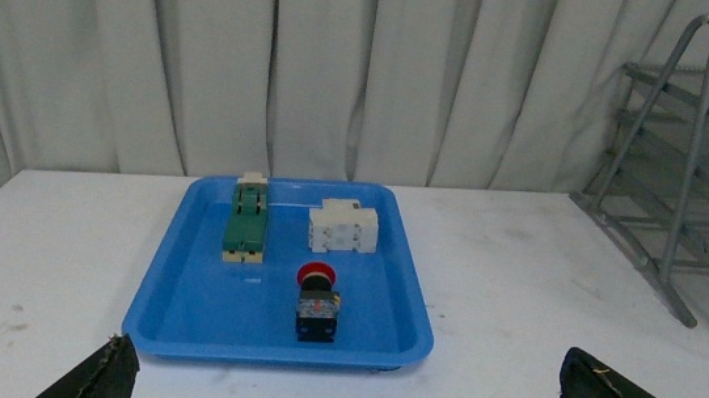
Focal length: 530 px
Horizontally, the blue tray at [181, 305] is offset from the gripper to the left.
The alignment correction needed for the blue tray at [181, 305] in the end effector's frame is 4.6 inches left and 9.9 inches down.
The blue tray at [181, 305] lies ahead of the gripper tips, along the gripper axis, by 13.3 inches.
